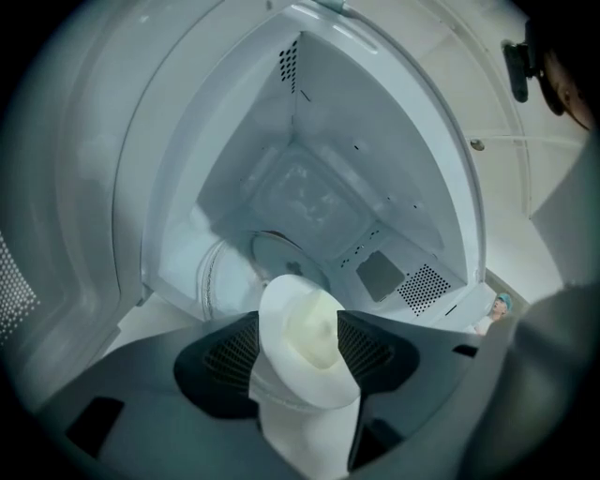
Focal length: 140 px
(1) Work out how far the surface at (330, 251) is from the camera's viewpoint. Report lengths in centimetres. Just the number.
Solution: 37.0
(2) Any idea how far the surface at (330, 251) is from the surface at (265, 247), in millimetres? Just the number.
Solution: 204
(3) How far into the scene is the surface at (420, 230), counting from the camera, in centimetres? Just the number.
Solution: 17.8
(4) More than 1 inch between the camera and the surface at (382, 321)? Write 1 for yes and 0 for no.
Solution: 1
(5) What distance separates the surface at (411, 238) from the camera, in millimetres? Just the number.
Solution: 219
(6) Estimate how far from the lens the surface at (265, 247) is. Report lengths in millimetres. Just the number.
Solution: 219
